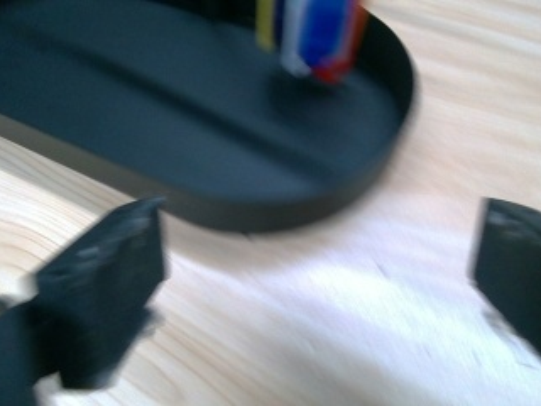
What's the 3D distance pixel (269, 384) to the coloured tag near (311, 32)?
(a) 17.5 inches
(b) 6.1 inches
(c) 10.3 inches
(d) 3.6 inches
b
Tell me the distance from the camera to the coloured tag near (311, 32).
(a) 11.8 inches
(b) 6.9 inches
b
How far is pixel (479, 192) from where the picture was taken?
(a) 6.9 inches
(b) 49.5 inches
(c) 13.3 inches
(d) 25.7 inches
a
